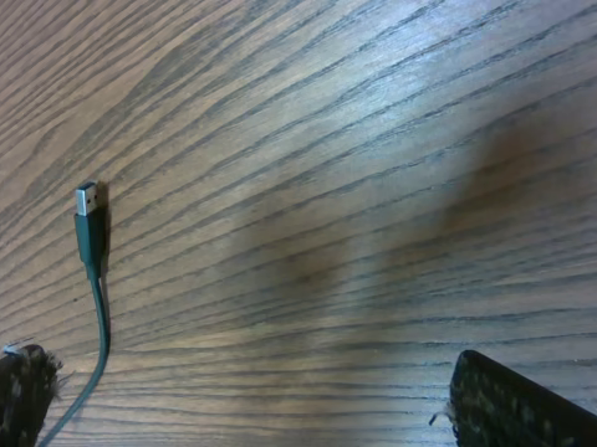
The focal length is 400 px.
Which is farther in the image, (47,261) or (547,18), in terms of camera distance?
(47,261)

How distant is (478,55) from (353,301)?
0.09 metres

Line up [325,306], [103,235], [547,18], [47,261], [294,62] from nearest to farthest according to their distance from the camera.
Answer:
[547,18] → [294,62] → [325,306] → [103,235] → [47,261]

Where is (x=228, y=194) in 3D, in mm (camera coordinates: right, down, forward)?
(-29, -12, 164)

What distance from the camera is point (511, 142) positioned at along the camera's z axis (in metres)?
0.13

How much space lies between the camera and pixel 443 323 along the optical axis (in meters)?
0.15

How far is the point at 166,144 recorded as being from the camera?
16.8 centimetres

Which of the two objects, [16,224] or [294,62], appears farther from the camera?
[16,224]

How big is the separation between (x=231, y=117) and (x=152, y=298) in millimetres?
99

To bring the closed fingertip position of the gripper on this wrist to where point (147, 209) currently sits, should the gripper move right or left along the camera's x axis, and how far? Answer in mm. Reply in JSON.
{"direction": "left", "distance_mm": 60}

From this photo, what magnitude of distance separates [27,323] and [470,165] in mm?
258

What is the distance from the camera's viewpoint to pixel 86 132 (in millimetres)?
180

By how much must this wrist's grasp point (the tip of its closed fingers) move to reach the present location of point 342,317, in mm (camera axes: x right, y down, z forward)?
(27, 2, 67)

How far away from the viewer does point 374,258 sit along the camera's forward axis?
0.494 feet

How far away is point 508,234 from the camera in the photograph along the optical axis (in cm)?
13.4

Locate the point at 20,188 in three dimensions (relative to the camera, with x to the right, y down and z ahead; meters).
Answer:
(-0.152, -0.019, 0.206)

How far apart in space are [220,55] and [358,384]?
5.54 inches

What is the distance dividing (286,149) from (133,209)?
82mm

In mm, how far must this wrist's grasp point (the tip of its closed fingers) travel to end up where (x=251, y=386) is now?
101

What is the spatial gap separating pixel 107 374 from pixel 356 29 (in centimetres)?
21.6

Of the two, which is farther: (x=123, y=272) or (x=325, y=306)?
(x=123, y=272)

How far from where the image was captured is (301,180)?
15.2 cm

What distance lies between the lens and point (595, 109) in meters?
0.12

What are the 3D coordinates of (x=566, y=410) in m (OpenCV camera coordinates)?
(0.043, 0.030, 0.070)

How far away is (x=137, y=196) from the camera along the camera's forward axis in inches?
7.09

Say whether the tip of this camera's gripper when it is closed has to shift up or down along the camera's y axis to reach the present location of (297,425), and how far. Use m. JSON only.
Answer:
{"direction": "down", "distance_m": 0.057}

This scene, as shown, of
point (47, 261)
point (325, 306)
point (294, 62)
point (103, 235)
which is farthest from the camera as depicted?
point (47, 261)
